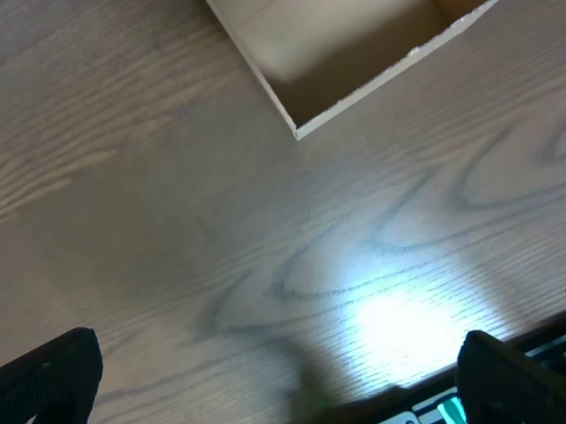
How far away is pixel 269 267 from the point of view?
42.0 centimetres

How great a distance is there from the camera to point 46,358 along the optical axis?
74 mm

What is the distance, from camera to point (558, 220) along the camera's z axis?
1.297 ft

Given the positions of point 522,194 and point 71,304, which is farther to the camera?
point 71,304

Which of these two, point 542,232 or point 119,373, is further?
point 119,373

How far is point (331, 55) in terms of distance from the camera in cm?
39.0

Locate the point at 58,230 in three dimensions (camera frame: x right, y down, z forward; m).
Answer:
(-0.253, 0.021, 0.430)

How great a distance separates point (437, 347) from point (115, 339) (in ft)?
1.175

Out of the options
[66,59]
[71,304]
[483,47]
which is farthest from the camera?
[71,304]

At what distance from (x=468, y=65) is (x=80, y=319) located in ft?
1.630

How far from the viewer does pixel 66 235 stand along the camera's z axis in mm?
430

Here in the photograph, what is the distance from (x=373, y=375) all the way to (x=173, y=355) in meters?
0.225

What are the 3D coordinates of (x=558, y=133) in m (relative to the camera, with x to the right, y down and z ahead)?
(0.271, -0.077, 0.386)

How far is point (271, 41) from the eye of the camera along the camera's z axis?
1.285 feet

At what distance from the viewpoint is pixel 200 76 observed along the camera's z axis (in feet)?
1.312

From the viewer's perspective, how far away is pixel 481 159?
0.393 metres

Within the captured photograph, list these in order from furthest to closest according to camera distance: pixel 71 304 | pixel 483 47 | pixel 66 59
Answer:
pixel 71 304 → pixel 66 59 → pixel 483 47

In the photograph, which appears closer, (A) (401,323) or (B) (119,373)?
(A) (401,323)

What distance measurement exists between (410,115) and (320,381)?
0.300 meters

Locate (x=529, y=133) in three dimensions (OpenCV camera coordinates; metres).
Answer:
(0.244, -0.078, 0.388)

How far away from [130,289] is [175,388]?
0.127 m

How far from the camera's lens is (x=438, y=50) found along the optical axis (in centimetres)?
38.3
